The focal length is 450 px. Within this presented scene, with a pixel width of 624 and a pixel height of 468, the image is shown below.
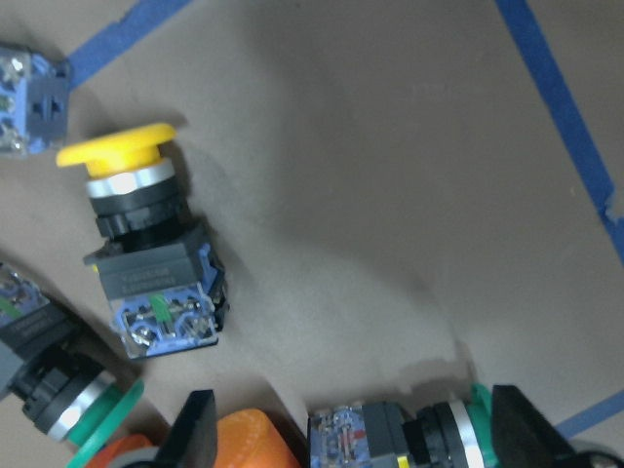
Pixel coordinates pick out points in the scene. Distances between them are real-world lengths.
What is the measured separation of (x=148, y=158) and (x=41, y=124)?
0.127 feet

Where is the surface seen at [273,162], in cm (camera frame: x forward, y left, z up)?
(17.4, 1.6, 2.8)

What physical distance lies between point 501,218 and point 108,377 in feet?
0.541

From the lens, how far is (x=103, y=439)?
157 millimetres

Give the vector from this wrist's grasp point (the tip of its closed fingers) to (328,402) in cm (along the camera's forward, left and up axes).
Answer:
(4.2, 0.6, -1.7)

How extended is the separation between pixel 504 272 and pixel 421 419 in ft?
0.227

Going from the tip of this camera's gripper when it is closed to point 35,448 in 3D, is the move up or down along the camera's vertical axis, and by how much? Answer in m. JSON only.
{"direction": "down", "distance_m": 0.040}

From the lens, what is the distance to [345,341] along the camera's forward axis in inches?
7.64

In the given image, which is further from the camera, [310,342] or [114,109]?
[310,342]

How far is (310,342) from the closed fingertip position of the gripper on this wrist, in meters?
0.038

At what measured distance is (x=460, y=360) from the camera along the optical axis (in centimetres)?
19.7

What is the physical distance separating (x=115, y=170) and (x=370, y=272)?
102mm

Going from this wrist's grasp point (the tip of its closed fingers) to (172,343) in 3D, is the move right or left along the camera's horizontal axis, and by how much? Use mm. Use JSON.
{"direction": "left", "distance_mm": 63}

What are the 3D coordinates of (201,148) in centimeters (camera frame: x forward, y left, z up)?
(17.2, 4.3, 3.3)

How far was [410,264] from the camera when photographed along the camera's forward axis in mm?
185

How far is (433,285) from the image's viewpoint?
187mm

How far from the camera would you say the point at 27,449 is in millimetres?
206

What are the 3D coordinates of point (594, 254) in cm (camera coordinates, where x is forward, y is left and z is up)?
(18.5, -11.4, -0.8)

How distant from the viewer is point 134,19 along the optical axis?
0.160 metres

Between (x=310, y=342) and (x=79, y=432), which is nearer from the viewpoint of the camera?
(x=79, y=432)

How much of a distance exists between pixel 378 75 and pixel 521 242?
0.088m

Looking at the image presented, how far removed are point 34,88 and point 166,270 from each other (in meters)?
0.071

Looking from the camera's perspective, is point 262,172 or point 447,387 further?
point 447,387

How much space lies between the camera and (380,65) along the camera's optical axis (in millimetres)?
165

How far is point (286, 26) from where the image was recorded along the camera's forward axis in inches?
6.36
